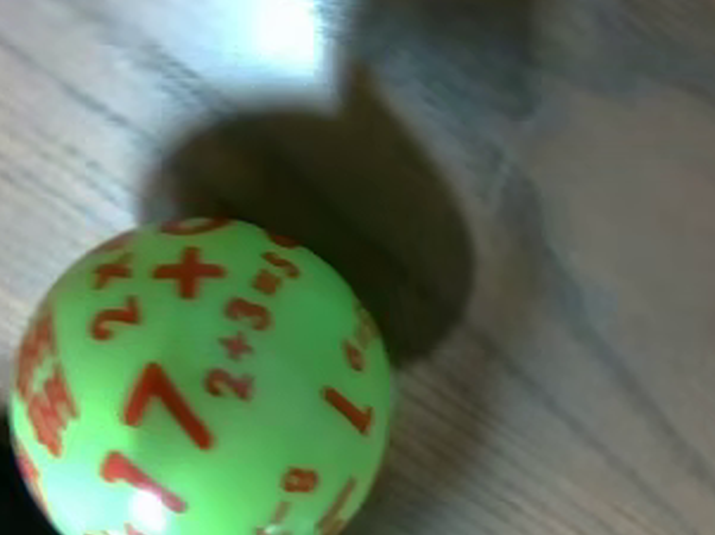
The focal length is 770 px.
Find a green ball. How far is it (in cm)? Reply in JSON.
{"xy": [203, 403], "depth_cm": 11.5}
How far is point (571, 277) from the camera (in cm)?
15.1
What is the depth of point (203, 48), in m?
0.135
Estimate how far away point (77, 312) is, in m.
0.120
